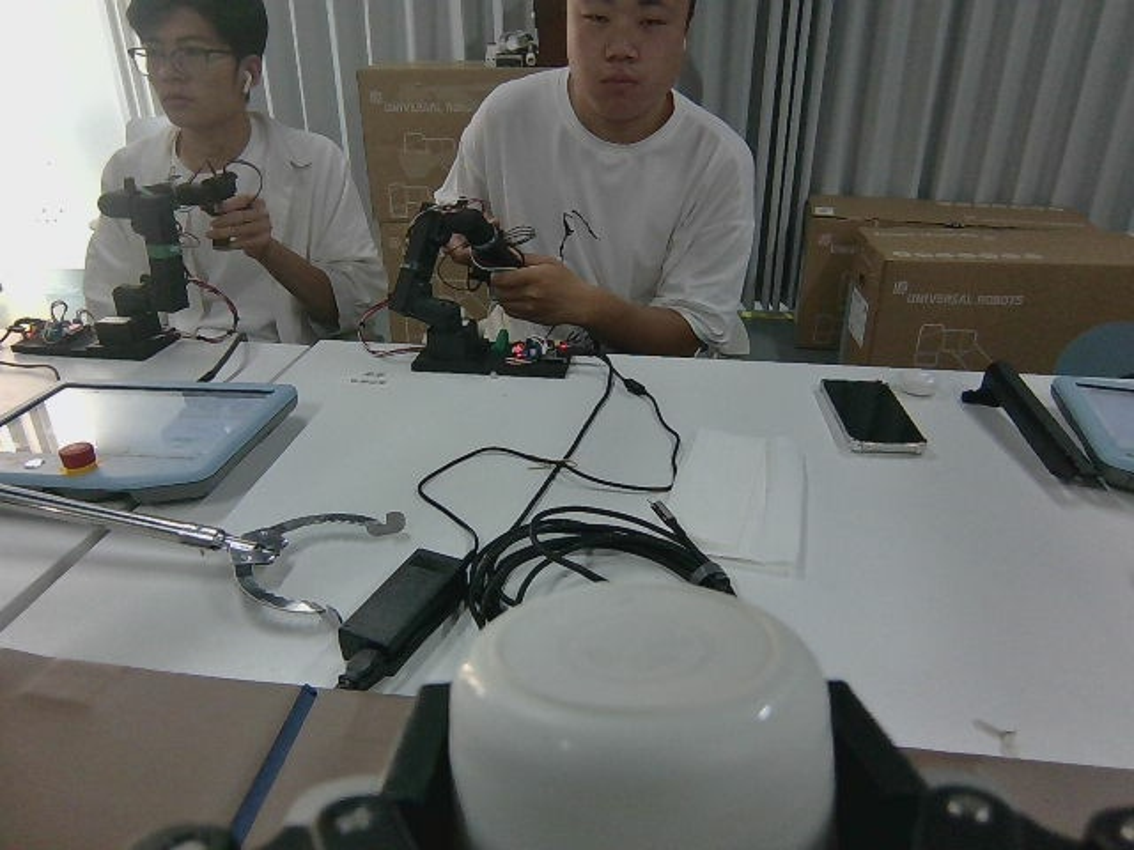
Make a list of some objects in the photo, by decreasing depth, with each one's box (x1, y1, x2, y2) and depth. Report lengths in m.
cardboard box: [796, 195, 1091, 349], 2.839 m
cardboard box: [842, 228, 1134, 374], 2.428 m
black plastic bar: [960, 361, 1102, 487], 0.920 m
smartphone: [820, 379, 927, 453], 0.907 m
white tissue: [668, 429, 804, 574], 0.779 m
red button: [58, 443, 97, 473], 0.753 m
metal grabber tool: [0, 483, 406, 620], 0.682 m
black power adapter: [338, 549, 464, 691], 0.577 m
cardboard box: [0, 650, 413, 850], 0.427 m

